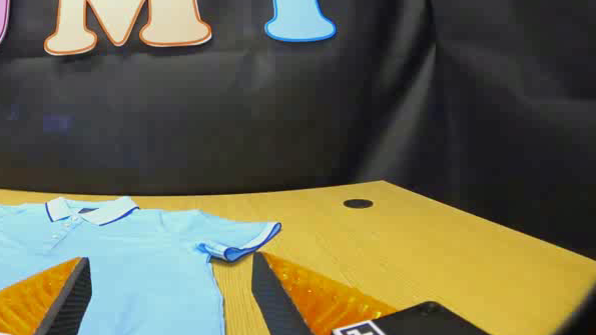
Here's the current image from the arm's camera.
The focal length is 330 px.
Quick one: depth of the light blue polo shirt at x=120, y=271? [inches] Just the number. 12.2
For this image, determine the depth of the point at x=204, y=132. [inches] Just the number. 25.4
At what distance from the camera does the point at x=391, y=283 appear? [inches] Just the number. 13.5
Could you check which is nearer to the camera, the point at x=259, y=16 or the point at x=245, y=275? point at x=245, y=275
